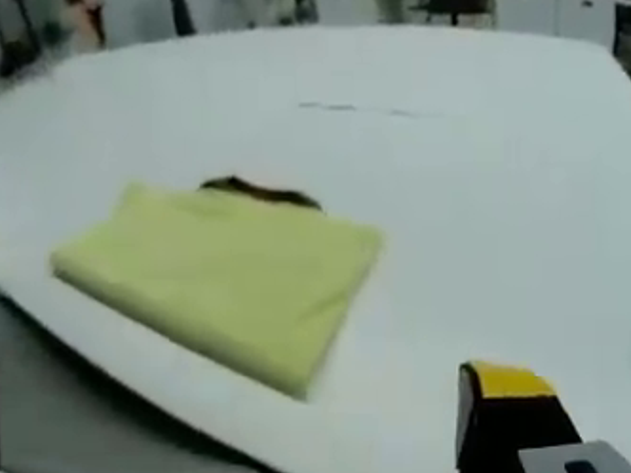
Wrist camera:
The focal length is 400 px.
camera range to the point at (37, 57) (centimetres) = 375
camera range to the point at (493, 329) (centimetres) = 33
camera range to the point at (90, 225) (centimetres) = 52
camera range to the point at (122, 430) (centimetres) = 29
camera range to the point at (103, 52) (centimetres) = 161
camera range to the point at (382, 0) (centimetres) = 237
